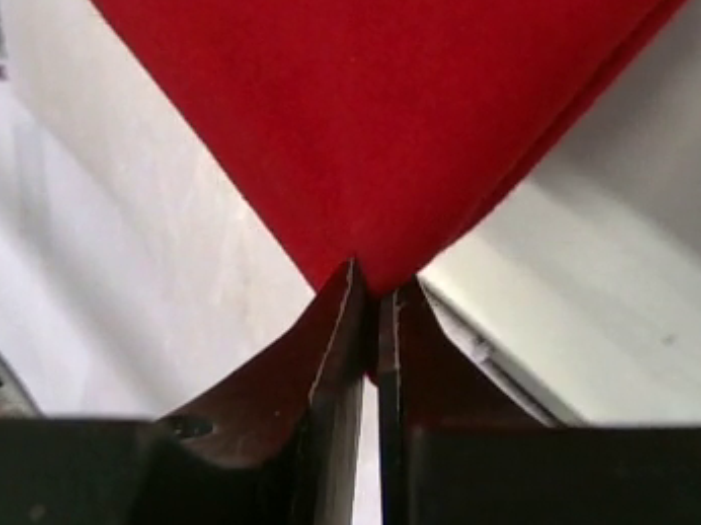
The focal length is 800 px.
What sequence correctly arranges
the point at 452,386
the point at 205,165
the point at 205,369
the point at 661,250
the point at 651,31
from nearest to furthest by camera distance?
the point at 452,386
the point at 651,31
the point at 661,250
the point at 205,165
the point at 205,369

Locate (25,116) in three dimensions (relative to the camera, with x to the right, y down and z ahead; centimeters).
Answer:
(-17.2, -7.8, 42.9)

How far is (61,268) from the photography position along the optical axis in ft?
1.628

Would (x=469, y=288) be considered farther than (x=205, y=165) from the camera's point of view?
No

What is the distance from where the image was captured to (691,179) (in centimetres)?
15.2

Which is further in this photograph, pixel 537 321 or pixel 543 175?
pixel 537 321

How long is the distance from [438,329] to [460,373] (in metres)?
0.017

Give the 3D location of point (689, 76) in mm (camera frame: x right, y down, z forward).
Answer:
(64, -35, 142)

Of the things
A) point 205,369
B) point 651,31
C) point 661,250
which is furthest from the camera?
point 205,369

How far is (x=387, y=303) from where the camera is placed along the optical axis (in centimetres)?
11.9

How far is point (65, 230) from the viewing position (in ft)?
1.500

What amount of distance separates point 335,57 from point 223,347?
0.214 m

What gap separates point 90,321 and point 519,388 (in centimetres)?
34.2

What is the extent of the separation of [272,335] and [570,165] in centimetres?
17.0

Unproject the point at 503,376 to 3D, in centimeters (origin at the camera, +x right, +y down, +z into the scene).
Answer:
(4.3, 3.1, 22.1)

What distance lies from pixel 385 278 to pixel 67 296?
0.422 m

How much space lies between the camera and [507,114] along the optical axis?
5.89 inches

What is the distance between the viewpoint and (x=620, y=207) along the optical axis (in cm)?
16.7

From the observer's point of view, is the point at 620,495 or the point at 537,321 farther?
the point at 537,321

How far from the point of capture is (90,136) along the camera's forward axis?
35.8 cm

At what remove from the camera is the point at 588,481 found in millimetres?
32

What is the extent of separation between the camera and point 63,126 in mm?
378

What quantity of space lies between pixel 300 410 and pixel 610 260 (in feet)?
0.381
